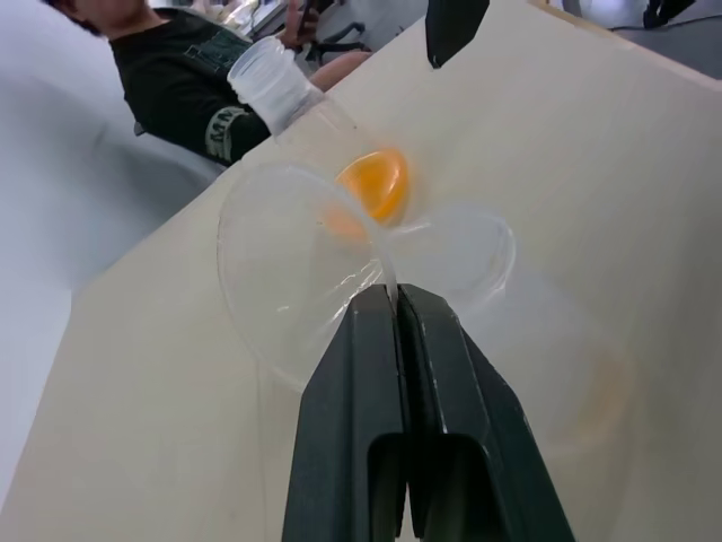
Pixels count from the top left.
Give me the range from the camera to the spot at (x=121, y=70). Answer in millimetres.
918 mm.
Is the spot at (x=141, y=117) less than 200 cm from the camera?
Yep.
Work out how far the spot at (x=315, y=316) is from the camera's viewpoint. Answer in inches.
6.0 in.
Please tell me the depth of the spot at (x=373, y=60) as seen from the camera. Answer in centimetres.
66.6 cm.
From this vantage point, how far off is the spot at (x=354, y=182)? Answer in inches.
17.2 in.
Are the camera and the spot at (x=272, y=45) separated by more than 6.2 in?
Yep.
